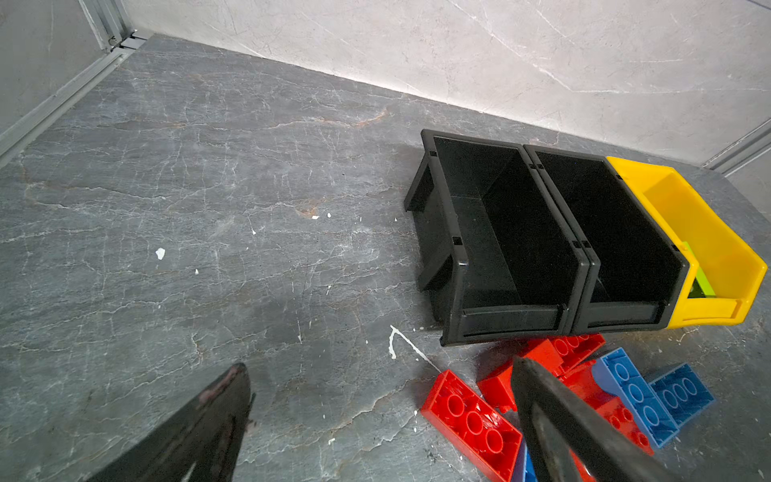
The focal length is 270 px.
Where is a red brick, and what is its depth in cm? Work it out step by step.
Pixel: (471, 421)
Endpoints: (457, 448), (492, 409)
Size in the image = √((492 - 457)² + (448 - 409)²) = 52 px
True size ≈ 3.7 cm
Distance from the camera = focal length × true size / size in the image = 270 × 3.7 / 52 = 19.2 cm
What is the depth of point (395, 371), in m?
0.216
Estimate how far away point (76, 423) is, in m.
0.161
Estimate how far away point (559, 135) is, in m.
0.513
